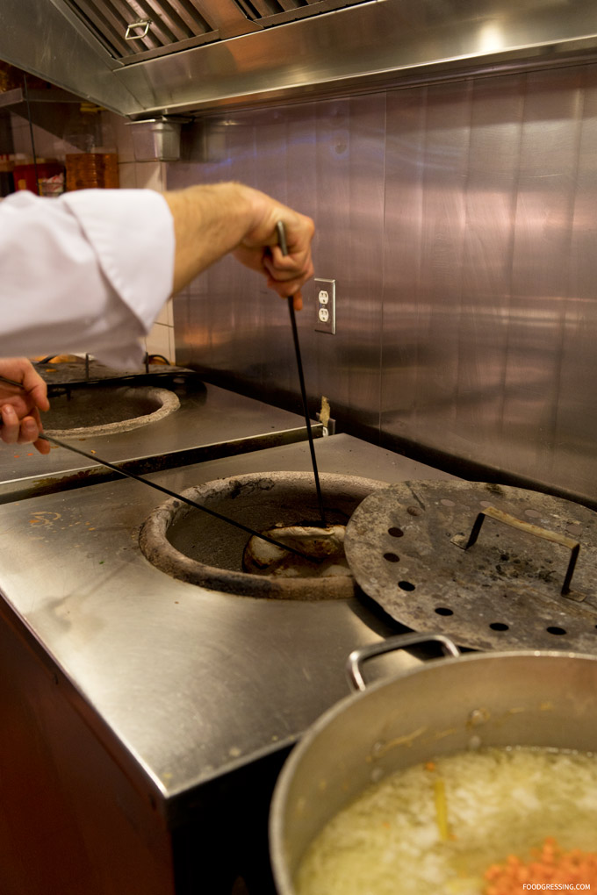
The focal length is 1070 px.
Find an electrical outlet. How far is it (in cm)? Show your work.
Position in the image: (325, 306)
Edges: (325, 280), (326, 332)
Span in the image = sqrt((326 - 325)**2 + (332 - 280)**2) = 52 px
Physical span ~ 11.5 cm
Depth = focal length * physical span / span in the image = 1070 * 11.5 / 52 = 236.6 cm
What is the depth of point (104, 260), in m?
1.255
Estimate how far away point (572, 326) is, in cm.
180.6
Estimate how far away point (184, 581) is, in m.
1.584
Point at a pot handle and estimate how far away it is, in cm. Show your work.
Position in the image: (389, 647)
Edges: (347, 667), (449, 637)
Span in the image = sqrt((449 - 347)**2 + (667 - 637)**2) = 106 px
Physical span ~ 12.0 cm
Depth = focal length * physical span / span in the image = 1070 * 12.0 / 106 = 121.1 cm
